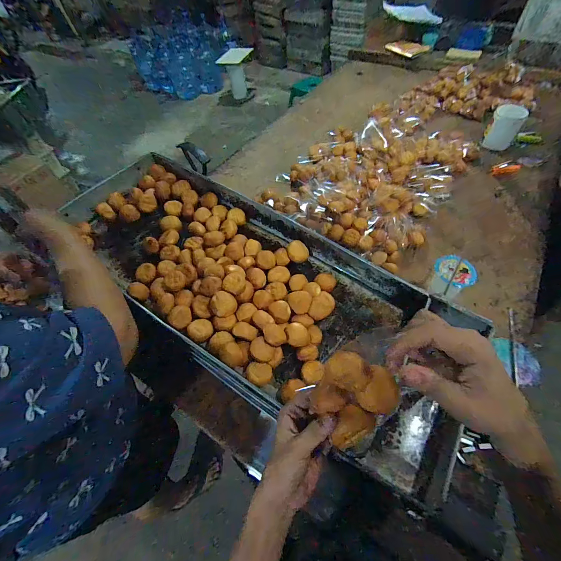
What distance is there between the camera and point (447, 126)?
1.328m

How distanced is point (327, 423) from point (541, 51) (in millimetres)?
1951

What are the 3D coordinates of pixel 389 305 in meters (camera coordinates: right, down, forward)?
(0.252, 0.059, 0.649)

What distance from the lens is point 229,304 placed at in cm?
59.2

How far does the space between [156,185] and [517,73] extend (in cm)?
171.1

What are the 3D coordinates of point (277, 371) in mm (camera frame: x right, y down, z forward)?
(-6, 182, 564)

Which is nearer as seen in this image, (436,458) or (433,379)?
(433,379)

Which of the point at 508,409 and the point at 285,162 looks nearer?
the point at 508,409

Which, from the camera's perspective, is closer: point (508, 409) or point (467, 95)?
point (508, 409)

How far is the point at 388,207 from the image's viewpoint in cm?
86.4

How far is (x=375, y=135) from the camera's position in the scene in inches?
42.37

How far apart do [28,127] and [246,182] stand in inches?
62.24

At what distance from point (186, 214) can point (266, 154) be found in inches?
25.60

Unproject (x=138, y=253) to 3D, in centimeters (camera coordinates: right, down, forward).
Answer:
(-35.9, -6.7, 70.7)

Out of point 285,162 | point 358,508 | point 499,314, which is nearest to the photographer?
point 358,508

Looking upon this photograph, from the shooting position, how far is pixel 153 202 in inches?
30.43

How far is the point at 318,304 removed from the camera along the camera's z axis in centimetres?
59.5

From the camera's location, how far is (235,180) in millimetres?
1159

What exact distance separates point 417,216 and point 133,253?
34.48 inches

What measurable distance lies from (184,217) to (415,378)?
687 mm

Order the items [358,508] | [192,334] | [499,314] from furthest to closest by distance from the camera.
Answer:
[499,314] → [192,334] → [358,508]

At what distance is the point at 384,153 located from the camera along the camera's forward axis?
3.425ft

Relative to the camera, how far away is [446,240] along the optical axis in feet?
2.906
